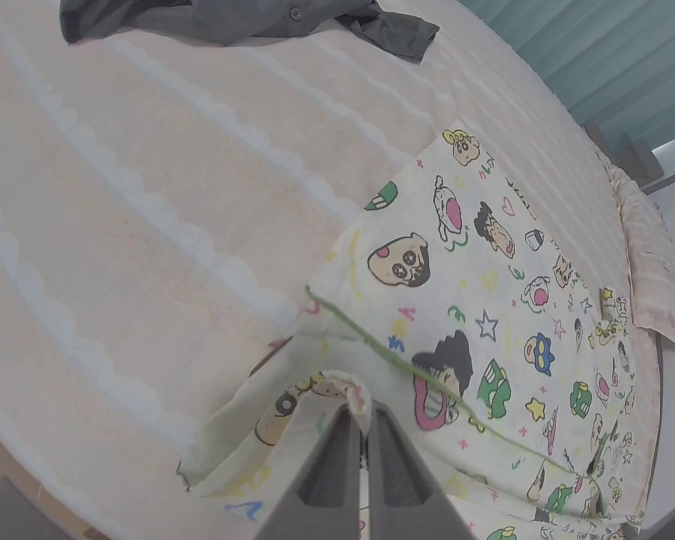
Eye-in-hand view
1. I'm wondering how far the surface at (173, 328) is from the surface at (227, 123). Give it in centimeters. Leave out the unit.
13.3
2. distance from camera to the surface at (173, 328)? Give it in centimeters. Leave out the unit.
11.4
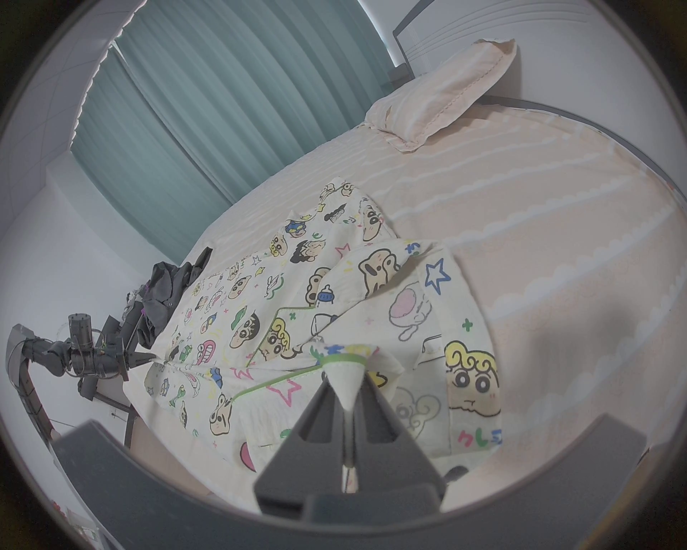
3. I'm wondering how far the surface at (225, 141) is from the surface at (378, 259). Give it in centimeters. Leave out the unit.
178.6
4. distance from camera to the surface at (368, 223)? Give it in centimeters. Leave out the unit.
20.6
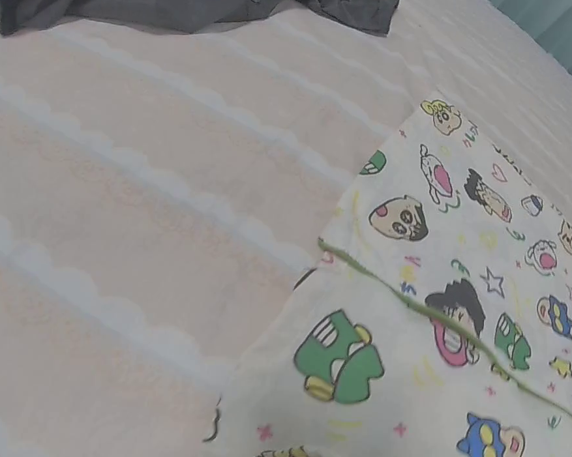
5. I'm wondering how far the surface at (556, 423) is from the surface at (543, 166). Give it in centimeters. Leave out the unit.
34.2
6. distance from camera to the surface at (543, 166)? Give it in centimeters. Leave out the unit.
37.7
